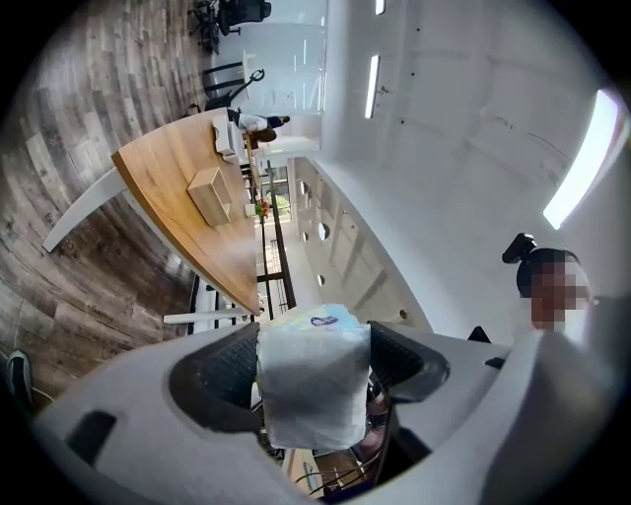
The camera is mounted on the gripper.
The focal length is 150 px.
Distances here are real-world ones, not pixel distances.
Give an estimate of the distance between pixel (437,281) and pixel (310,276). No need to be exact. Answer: roughly 541 centimetres
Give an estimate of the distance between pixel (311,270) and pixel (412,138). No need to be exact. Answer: roughly 586 centimetres
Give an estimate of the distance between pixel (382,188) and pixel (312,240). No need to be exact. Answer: roughly 426 centimetres
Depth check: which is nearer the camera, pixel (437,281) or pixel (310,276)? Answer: pixel (437,281)
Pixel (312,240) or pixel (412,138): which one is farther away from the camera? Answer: pixel (312,240)
